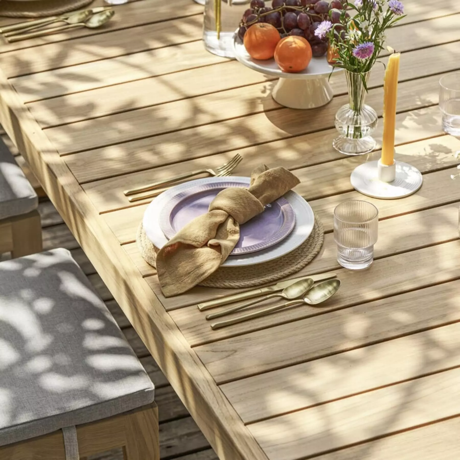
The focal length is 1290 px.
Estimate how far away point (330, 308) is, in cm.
202.6
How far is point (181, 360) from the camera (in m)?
1.950
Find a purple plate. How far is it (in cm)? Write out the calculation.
Position in the image: (248, 231)
Edge pixels: (164, 206), (292, 228)
Size in the image = sqrt((292 - 164)**2 + (228 - 206)**2) = 130 px
Physical size ~ 21.9 cm
Depth = focal length * physical size / size in the image = 1290 * 21.9 / 130 = 217.3 cm
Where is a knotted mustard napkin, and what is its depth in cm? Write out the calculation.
Position in the image: (217, 231)
Edge pixels: (160, 285), (285, 169)
Size in the image = sqrt((285 - 160)**2 + (285 - 169)**2) = 171 px
Physical size ~ 27.7 cm
Depth = focal length * physical size / size in the image = 1290 * 27.7 / 171 = 209.0 cm
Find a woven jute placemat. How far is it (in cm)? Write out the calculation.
Position in the image: (251, 271)
Edge pixels: (147, 262), (312, 260)
Size in the image = sqrt((312 - 147)**2 + (262 - 260)**2) = 165 px
Physical size ~ 26.6 cm
Depth = focal length * physical size / size in the image = 1290 * 26.6 / 165 = 208.0 cm
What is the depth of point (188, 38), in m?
2.846
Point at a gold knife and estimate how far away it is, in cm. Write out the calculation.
Position in the image: (262, 291)
Edge pixels: (198, 307), (336, 273)
Size in the image = sqrt((336 - 198)**2 + (307 - 273)**2) = 142 px
Physical size ~ 22.4 cm
Depth = focal length * physical size / size in the image = 1290 * 22.4 / 142 = 203.5 cm
